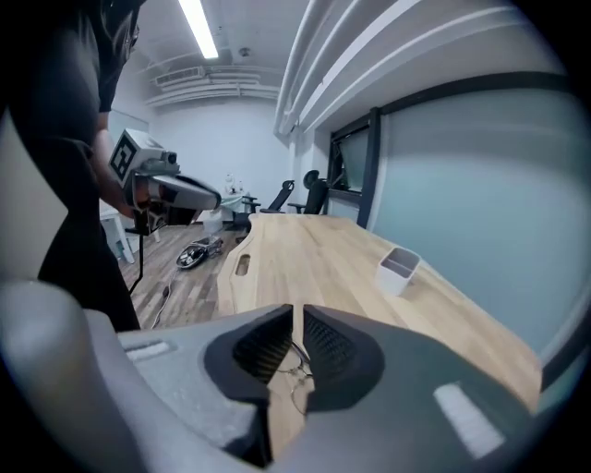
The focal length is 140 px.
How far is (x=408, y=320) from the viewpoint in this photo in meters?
0.238

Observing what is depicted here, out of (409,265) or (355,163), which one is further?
(355,163)

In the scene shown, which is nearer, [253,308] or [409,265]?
[253,308]

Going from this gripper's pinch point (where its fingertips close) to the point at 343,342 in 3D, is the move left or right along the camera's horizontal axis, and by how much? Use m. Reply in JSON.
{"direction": "right", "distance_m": 0.032}

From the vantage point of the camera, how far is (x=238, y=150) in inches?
94.40

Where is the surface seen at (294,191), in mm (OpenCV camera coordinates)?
(-56, -880, 2711)

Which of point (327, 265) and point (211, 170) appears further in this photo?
point (211, 170)

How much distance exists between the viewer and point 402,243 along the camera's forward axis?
98.5 centimetres

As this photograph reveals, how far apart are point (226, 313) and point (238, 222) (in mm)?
1877

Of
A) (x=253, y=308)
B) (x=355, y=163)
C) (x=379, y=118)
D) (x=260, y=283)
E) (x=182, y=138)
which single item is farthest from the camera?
(x=182, y=138)

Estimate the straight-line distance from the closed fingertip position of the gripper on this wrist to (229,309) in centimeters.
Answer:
22.8

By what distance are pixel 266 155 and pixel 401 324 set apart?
10.080ft

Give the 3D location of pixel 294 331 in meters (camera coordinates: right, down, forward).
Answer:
(-0.005, 0.178, 0.229)

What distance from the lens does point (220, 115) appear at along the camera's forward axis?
2.061 metres

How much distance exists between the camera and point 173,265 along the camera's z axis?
55.52 inches

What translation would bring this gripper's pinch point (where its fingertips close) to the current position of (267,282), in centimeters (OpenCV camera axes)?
(-7.1, 7.1, 24.6)

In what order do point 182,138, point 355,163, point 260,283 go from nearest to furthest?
point 260,283 → point 355,163 → point 182,138

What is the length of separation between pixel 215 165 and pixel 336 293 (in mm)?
3114

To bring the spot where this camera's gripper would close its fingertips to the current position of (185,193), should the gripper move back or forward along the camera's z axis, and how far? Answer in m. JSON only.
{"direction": "forward", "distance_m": 0.043}

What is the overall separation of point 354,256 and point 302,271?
233 mm

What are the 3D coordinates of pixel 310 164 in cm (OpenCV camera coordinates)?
(21.4, -109.3, 200.5)

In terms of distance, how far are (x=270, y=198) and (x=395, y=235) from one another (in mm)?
2435

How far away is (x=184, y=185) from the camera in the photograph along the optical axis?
15.2 cm

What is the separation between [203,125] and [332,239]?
334.9 centimetres

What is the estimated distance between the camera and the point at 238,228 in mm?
2936

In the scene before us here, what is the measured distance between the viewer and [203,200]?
0.537 ft

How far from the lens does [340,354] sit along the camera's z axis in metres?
0.063
